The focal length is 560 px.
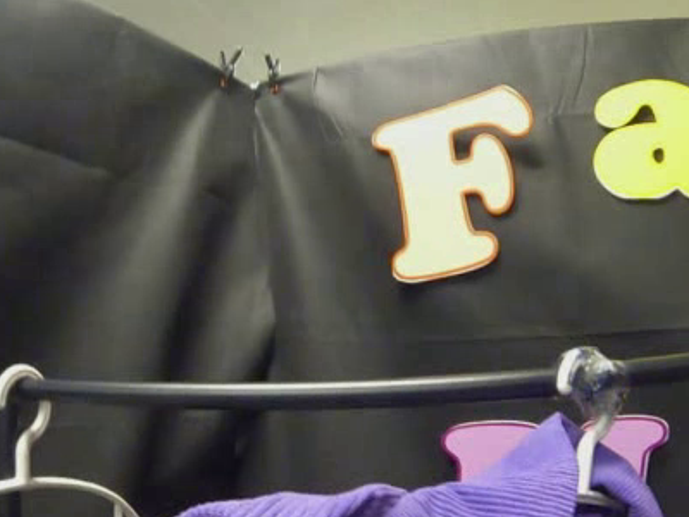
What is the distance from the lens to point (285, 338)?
85.9cm

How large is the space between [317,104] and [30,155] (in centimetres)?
56.8

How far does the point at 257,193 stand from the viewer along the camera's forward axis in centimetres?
98.4

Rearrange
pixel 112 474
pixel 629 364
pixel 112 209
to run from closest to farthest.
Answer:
pixel 629 364, pixel 112 474, pixel 112 209

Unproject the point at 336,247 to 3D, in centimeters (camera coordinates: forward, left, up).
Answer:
(87.7, 1.2, 2.0)

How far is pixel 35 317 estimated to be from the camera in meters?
0.542

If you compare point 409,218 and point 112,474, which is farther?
point 409,218

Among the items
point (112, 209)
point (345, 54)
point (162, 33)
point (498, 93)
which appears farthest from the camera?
point (345, 54)

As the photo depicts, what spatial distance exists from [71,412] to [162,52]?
0.686 metres

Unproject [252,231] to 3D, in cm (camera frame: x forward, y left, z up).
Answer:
(93.1, 15.7, 5.3)

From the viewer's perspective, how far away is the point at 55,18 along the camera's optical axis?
0.660 metres

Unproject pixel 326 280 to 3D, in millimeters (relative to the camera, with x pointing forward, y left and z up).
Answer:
(866, 28, -38)

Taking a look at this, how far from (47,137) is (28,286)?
0.748ft

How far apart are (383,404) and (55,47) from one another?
2.321 feet

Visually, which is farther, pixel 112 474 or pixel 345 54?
pixel 345 54

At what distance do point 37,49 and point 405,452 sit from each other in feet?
2.682

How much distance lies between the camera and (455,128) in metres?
0.845

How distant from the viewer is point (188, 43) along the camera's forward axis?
968 millimetres

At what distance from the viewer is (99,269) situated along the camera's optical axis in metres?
0.638

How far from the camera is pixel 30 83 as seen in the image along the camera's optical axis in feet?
1.979

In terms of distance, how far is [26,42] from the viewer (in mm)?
607

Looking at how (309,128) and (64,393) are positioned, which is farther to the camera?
(309,128)

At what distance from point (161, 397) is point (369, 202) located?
632mm
